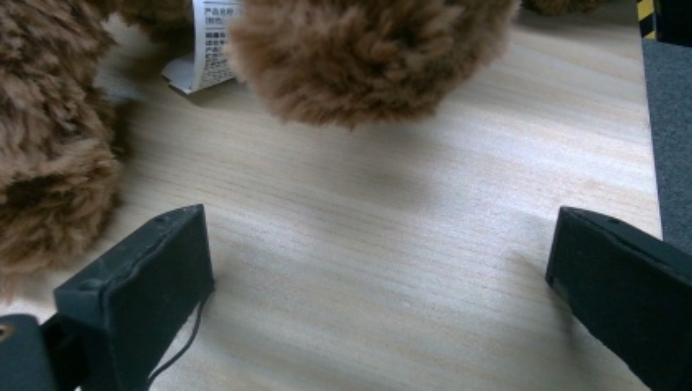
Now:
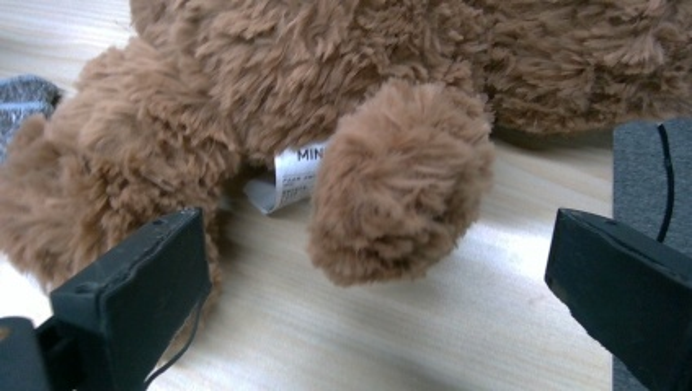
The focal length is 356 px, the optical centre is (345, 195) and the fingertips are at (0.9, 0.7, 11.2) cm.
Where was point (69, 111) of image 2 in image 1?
out of view
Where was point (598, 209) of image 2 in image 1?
[629, 93]
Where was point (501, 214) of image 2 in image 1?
[508, 98]
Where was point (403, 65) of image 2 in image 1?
out of view
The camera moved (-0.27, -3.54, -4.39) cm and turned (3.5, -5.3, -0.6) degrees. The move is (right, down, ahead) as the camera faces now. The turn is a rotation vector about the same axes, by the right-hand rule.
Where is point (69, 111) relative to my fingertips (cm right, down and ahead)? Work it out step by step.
Match in image 1: out of view, so can't triangulate
Estimated depth ≈ 14.0 cm
Right of the camera = (x − centre x) × depth / focal length = (69 − 345) × 14.0 / 356 = -10.9 cm
Down from the camera = (y − centre y) × depth / focal length = (111 − 195) × 14.0 / 356 = -3.3 cm
From the fingertips = (right, down, depth) − fingertips = (-10.9, -3.3, 14.0) − (0.9, 0.7, 11.2) = (-11.8, -4.0, 2.8) cm
Would the fingertips close on that exact spot? no
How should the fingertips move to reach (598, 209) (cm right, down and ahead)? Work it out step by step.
Match in image 1: (629, 93)
Lens distortion: small
With the camera's turn undone = (629, 93) rotated by (-3.5, 5.3, 0.6) degrees = (683, 112)
Disparity in y = 112 − 209 = -97 px
Pixels from centre = 112 − 195 = -83 px
Depth = (focal length × move down − pixels from centre × move ahead) / disparity = (356 × (-3.54) − (-83) × (-4.39)) / (-97) = (-1260.24 − 364.37) / (-97) = -1624.61 / (-97) = 16.7 cm
Right of the camera = (x − centre x) × depth / focal length = (598 − 345) × 16.7 / 356 = 11.9 cm
Down from the camera = (y − centre y) × depth / focal length = (209 − 195) × 16.7 / 356 = 0.7 cm
From the fingertips = (right, down, depth) − fingertips = (11.9, 0.7, 16.7) − (0.9, 0.7, 11.2) = (11.0, 0.0, 5.5) cm
Would the fingertips close on that exact spot? no
